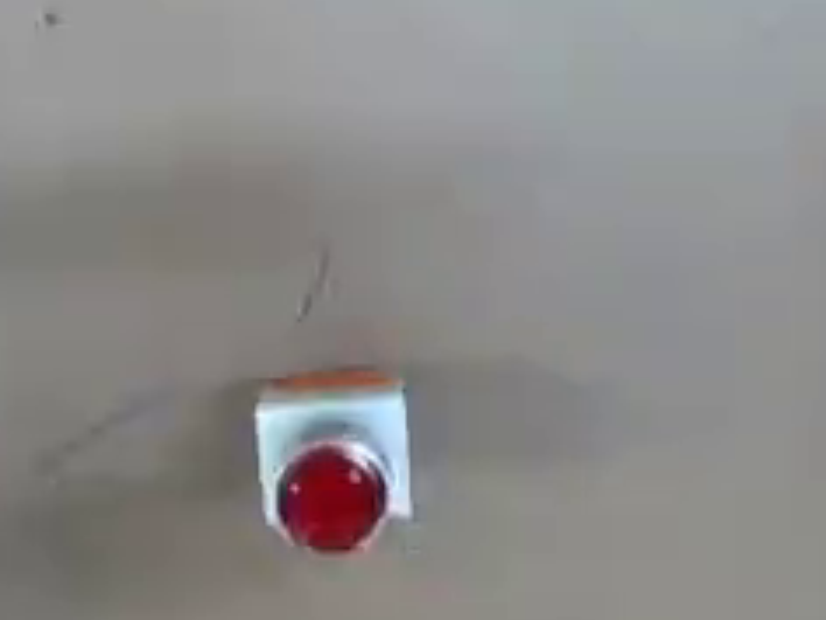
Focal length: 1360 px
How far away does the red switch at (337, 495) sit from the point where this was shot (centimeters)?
30 centimeters
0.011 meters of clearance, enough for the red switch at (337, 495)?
no
